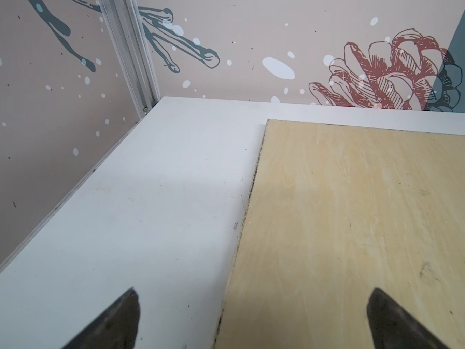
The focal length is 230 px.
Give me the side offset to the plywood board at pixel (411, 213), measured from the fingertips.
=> right 0.150m
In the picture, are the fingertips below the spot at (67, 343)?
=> no
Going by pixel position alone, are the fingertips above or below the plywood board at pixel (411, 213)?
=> below
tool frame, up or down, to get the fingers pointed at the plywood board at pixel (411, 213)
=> down
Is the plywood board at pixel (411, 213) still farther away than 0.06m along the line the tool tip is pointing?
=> yes
